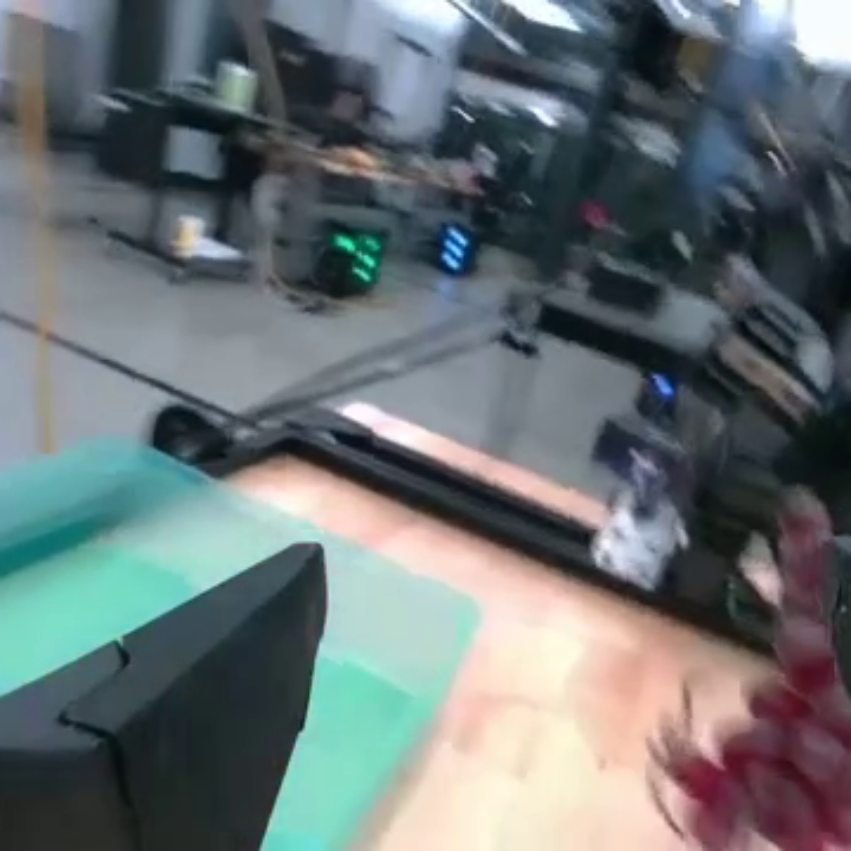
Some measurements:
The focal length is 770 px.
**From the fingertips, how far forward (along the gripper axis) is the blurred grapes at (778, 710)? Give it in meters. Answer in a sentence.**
Along where the gripper points, the separation between its tips and the blurred grapes at (778, 710) is 0.154 m.

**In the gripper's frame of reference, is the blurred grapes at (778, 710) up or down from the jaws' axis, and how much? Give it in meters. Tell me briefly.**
Shift 0.153 m down.

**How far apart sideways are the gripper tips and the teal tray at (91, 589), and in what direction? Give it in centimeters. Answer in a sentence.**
For the fingers to line up with the teal tray at (91, 589), the hand should shift 24.4 cm left.

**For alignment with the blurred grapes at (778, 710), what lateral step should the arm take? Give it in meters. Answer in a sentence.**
Laterally, the blurred grapes at (778, 710) lies away from the gripper tips by 0.101 m right.

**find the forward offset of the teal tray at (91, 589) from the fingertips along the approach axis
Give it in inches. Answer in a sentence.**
Looking down the gripper's axis, the fingertips are behind the teal tray at (91, 589) by 11.0 in.

